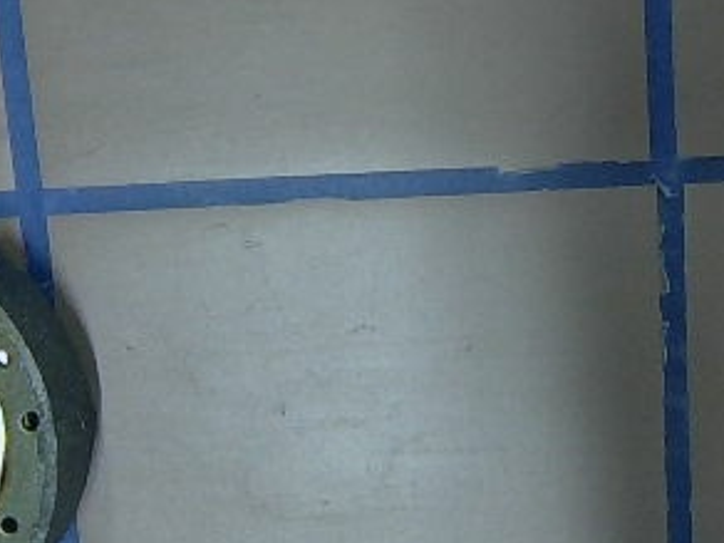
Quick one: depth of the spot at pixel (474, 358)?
Estimated at 44.3 cm.
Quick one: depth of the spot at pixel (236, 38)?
Estimated at 43.1 cm.
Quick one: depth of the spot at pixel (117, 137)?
Estimated at 44.4 cm.
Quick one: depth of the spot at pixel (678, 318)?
Estimated at 42.9 cm.
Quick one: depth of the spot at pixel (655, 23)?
Estimated at 40.8 cm.
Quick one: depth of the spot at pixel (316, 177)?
Estimated at 43.6 cm.
